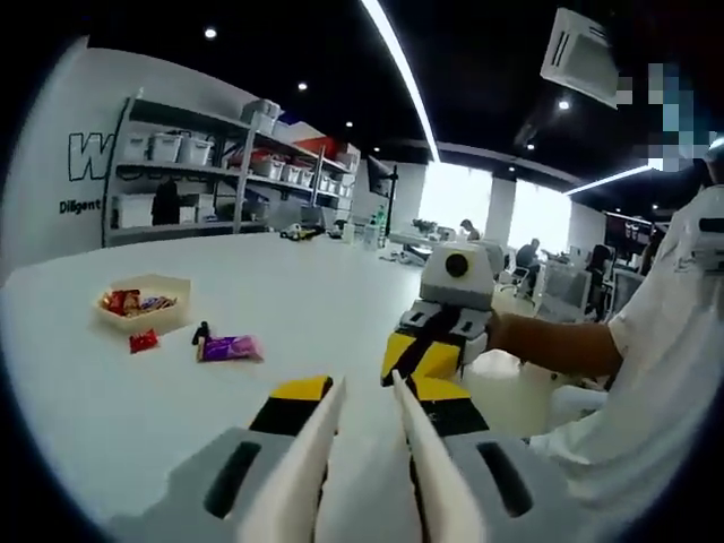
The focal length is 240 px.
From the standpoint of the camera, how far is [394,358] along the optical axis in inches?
5.75

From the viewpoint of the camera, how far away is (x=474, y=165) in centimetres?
471.0

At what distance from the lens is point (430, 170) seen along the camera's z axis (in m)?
5.190

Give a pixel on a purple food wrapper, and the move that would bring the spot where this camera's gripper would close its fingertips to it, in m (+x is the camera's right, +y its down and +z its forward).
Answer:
[230, 347], offset (-0.157, 0.039, 0.111)

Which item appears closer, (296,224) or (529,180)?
(296,224)

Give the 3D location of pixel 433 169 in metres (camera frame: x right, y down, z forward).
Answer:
(1.576, -2.420, 5.155)

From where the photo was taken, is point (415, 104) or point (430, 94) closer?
point (415, 104)

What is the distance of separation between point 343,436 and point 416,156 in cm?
593.0

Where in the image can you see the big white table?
[137, 385]

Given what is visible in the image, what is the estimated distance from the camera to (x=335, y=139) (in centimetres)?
451.5

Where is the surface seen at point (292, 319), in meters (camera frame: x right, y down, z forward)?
(-0.123, 0.079, 0.373)

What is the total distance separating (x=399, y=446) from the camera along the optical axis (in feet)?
0.544

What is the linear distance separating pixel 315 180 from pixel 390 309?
3.368 meters

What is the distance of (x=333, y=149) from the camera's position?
14.838 ft

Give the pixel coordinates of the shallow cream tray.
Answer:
(141, 318)

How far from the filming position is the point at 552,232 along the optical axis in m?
4.209

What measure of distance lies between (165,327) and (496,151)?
5.547 metres

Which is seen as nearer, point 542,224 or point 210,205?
point 210,205

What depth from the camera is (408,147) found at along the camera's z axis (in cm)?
514.9

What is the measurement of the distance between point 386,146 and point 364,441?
19.433 ft
